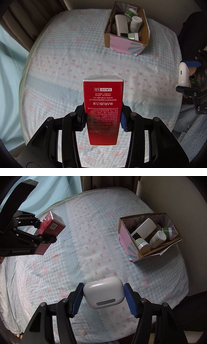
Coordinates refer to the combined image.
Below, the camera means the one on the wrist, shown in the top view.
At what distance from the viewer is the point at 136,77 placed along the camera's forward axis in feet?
1.051

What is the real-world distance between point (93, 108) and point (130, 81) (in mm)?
266

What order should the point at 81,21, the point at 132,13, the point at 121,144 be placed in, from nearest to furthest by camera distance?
the point at 121,144
the point at 132,13
the point at 81,21

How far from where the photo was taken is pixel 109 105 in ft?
0.272

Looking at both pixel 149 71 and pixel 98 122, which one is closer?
pixel 98 122

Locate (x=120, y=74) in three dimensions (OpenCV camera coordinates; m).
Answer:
(0.072, -0.022, 0.325)

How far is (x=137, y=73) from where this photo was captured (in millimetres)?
323

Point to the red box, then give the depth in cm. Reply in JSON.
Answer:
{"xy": [102, 106], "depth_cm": 8.3}

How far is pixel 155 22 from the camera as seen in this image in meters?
0.376

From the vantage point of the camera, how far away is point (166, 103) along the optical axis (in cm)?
28.3

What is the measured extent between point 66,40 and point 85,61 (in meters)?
0.177

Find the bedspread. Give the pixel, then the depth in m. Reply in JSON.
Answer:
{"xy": [58, 72], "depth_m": 0.329}

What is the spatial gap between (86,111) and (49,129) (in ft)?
0.155

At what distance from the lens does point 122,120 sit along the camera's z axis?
0.084 metres

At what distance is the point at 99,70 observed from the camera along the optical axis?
0.329 metres

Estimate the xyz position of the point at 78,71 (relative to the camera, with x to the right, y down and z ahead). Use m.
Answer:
(-0.107, -0.032, 0.329)

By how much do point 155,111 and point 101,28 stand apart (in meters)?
0.502

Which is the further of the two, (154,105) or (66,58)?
(66,58)

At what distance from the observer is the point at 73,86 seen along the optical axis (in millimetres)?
318
